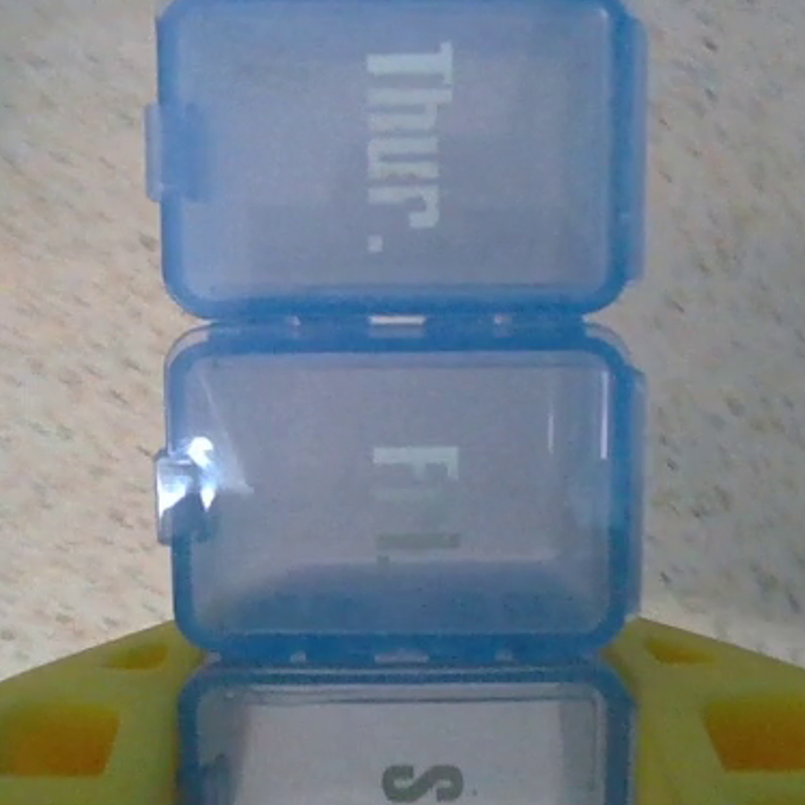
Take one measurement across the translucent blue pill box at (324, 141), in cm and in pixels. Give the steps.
Physical size ≈ 4.0 cm
Edge pixels: (149, 144), (642, 138)
Apparent size = sqrt((642 - 149)^2 + (144 - 138)^2) = 493 px
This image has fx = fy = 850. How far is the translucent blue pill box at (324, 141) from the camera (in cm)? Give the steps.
Depth = focal length * physical size / apparent size = 850 * 4.0 / 493 = 6.9 cm
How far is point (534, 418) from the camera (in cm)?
6.8
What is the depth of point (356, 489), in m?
0.069
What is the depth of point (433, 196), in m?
0.068
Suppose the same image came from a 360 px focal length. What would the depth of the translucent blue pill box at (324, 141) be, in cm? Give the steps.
Depth = focal length * physical size / apparent size = 360 * 4.0 / 493 = 2.9 cm
